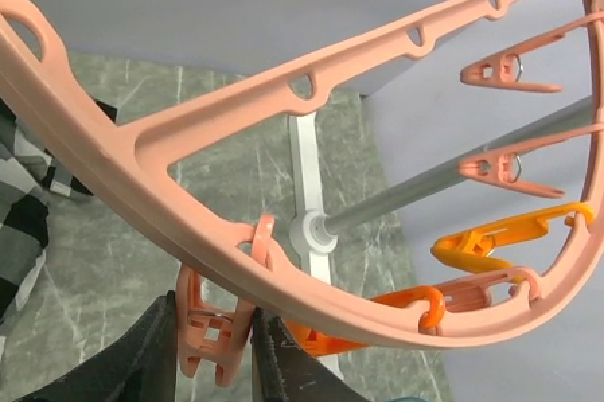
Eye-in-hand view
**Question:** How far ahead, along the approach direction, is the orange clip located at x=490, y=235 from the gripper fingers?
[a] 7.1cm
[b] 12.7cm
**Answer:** [a] 7.1cm

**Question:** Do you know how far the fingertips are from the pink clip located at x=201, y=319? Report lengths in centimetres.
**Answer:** 0.7cm.

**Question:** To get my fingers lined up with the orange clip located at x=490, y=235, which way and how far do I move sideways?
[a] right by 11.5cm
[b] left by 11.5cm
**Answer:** [a] right by 11.5cm

